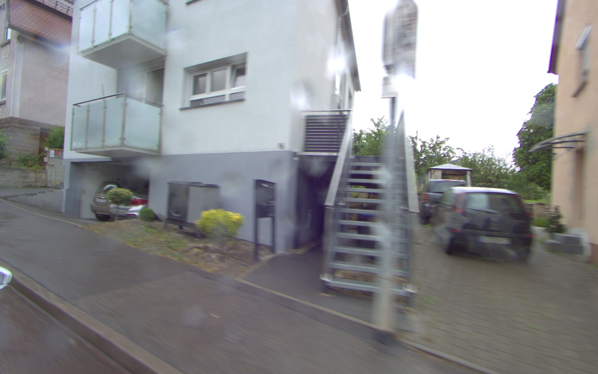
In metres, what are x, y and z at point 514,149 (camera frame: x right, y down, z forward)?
(25.49, -5.30, 36.64)

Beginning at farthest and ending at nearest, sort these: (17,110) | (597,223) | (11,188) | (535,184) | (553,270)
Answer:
1. (535,184)
2. (17,110)
3. (11,188)
4. (597,223)
5. (553,270)

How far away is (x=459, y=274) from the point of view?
5.47 metres

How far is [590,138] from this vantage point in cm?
691

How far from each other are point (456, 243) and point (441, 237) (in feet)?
6.50

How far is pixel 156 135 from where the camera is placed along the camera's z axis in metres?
8.42

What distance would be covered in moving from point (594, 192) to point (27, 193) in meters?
16.6

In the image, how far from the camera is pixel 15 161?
12.9 m

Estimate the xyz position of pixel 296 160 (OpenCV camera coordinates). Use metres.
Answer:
(-0.10, -0.74, 6.86)

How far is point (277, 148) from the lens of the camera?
656 cm

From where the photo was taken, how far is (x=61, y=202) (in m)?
11.5

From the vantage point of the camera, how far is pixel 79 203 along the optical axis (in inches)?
463

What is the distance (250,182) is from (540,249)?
23.2ft

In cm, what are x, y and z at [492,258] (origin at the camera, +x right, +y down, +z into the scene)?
(410, 130, 655)

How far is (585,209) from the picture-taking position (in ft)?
23.1

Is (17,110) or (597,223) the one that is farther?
(17,110)

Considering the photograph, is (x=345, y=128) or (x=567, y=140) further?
(x=567, y=140)

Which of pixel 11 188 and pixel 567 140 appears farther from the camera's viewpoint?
pixel 11 188

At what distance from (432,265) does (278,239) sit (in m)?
3.08

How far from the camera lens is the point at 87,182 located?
1215 centimetres

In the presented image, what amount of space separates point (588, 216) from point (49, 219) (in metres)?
12.6

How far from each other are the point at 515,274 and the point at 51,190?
1506cm

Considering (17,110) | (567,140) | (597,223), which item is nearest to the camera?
(597,223)
